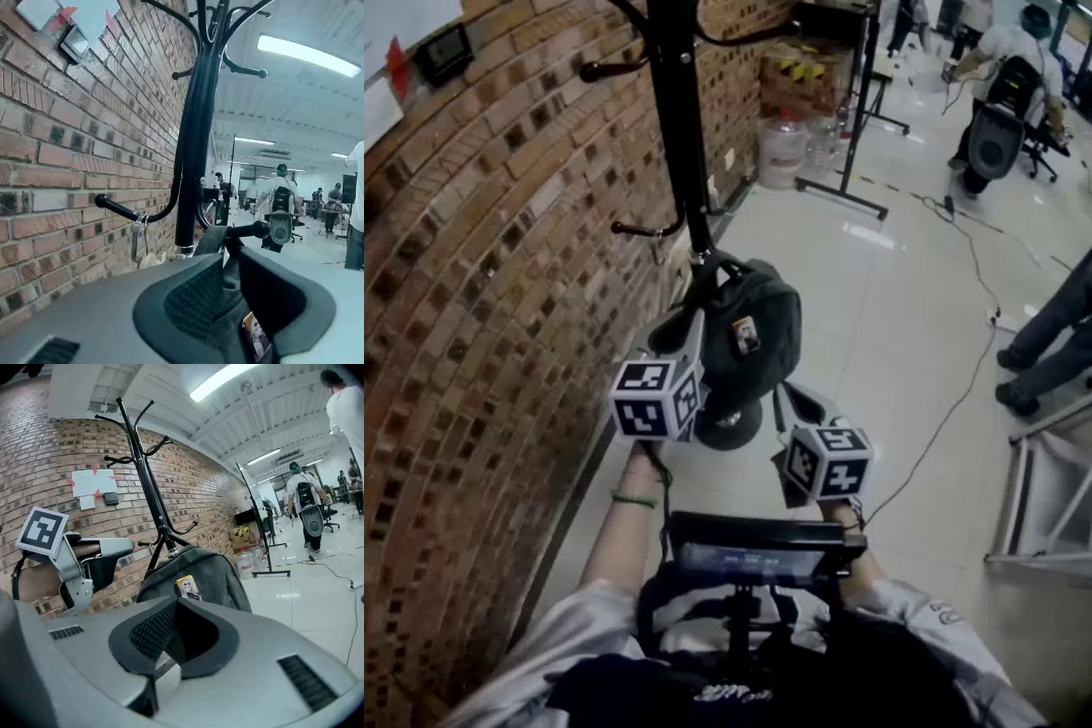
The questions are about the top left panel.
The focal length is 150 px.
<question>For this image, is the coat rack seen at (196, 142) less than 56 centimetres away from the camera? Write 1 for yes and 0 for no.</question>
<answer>1</answer>
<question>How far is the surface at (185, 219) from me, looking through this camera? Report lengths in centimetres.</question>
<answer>23.9 centimetres</answer>
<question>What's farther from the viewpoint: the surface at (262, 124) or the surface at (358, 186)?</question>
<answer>The surface at (262, 124)</answer>
